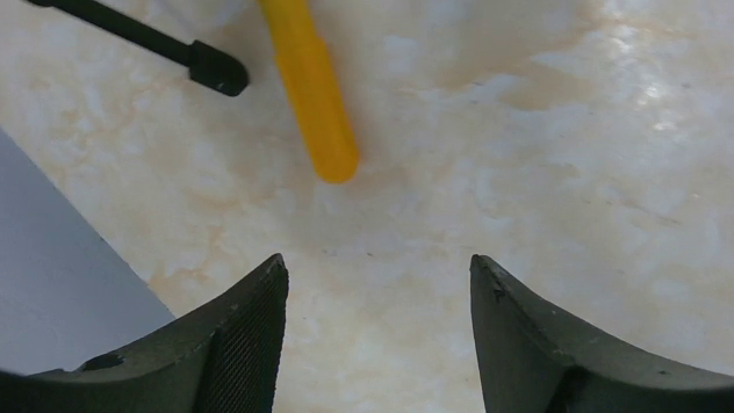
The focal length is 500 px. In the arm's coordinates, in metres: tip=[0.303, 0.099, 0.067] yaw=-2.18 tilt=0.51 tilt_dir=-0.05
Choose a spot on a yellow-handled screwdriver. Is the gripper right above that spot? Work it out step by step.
Yellow-handled screwdriver: pixel (308, 77)
Where the gripper would land: (418, 198)
Offset right in the image ≈ -0.035 m
Offset up in the image ≈ 0.049 m
Image right, in the arm's axes = (cos(yaw), sin(yaw)) = (cos(-2.18), sin(-2.18)) = (-0.572, -0.820)
Image up, in the arm's axes = (-sin(yaw), cos(yaw)) = (0.820, -0.572)
Move = offset right × image right + offset up × image up = -0.035 × (-0.572, -0.820) + 0.049 × (0.820, -0.572) = (0.060, 0.001) m
Goal = tip + move = (0.303, 0.099) + (0.060, 0.001) = (0.363, 0.100) m
Distance to move = √(0.060² + 0.001²) = 0.060 m
Lined up (within 0.02 m)? 0.060 ≥ 0.02, so no
